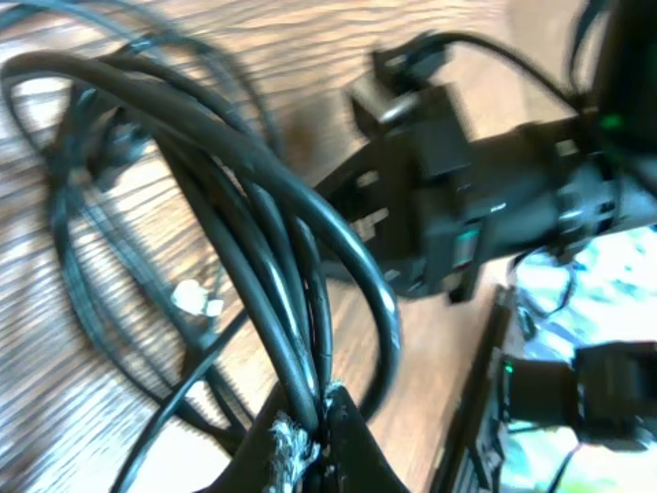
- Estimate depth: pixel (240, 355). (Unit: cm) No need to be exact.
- The camera is 21 cm from pixel (240, 355).
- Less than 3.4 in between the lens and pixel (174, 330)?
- No
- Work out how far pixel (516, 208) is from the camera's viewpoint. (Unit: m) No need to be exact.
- I'd estimate 0.18 m.
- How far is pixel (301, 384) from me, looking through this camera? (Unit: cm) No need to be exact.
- Close to 8 cm.
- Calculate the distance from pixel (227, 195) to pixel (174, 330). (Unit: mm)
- Somewhere around 121 mm.
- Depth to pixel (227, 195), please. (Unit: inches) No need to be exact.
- It's 3 in away.
